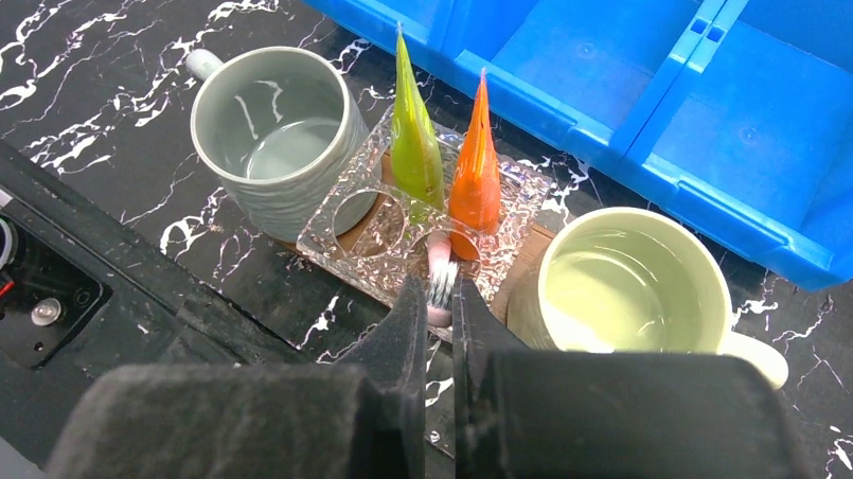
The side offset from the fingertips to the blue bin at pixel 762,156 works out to 0.26 meters to the right.
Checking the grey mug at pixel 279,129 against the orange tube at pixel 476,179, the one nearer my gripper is the orange tube.
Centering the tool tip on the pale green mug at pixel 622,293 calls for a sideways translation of 0.12 meters to the right.
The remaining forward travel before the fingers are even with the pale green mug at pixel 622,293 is 0.07 meters.
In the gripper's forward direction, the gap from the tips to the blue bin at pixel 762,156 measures 0.20 meters.
